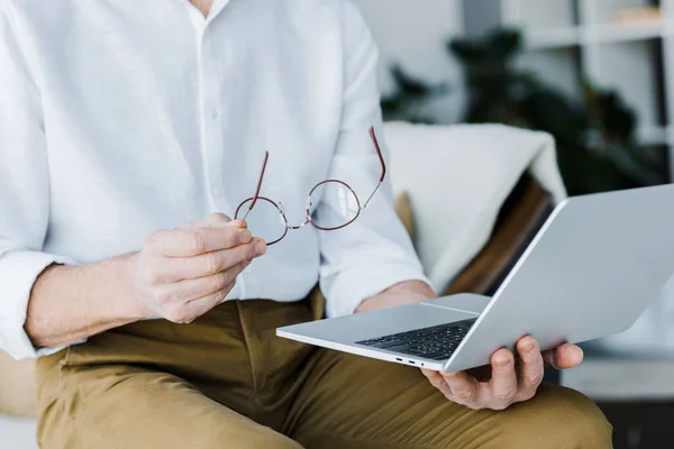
Prompt: Figure out whether the eyeglasses or the laptop keyboard is nearer the camera.
A: the eyeglasses
B: the laptop keyboard
Response: B

Prompt: How far from the laptop keyboard @ (425, 340) is the eyeglasses @ (316, 217)?
A: 0.17 m
B: 0.30 m
Response: B

Prompt: Is the separation between the eyeglass frame and the camera under 0.66 m?
A: No
B: Yes
Response: A

